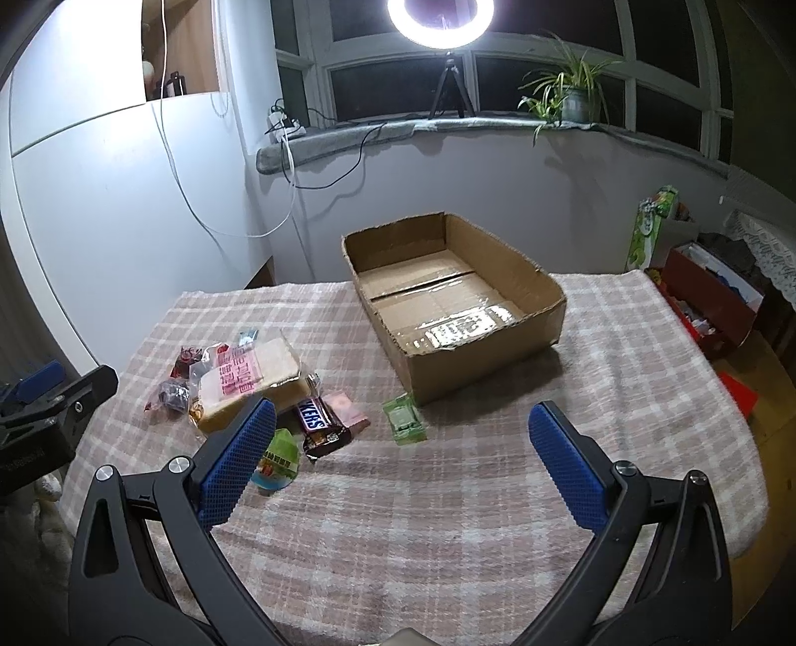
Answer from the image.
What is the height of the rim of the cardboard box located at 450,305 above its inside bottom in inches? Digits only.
2.4
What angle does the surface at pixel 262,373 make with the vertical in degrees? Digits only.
85
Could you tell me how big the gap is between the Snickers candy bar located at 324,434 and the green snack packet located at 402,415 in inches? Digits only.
1.3
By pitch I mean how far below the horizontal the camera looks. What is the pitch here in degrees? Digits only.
39
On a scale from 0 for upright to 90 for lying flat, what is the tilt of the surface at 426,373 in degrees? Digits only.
3
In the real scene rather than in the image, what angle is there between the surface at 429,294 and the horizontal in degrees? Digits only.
5
